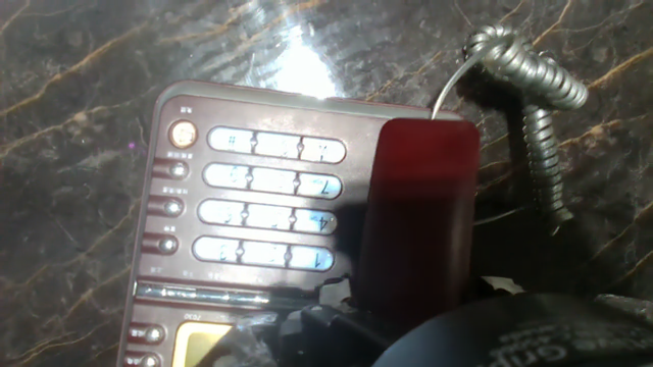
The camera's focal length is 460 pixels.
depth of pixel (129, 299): 22.7 centimeters
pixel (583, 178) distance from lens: 27.4 centimeters
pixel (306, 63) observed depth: 26.2 centimeters
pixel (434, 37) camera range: 26.3 centimeters
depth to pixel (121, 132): 26.2 centimeters
